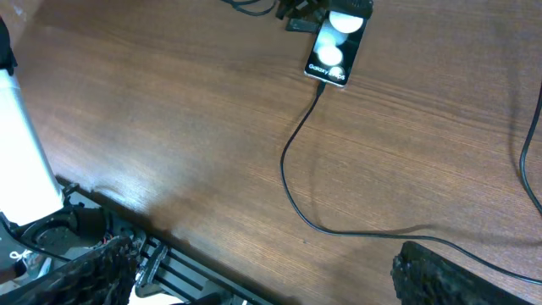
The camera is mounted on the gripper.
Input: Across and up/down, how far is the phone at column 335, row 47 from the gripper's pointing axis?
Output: 4.3 in right; 1.6 in up
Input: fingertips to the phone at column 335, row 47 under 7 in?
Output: nope
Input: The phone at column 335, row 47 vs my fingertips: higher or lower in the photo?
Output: higher
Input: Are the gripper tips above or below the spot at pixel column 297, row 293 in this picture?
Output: above
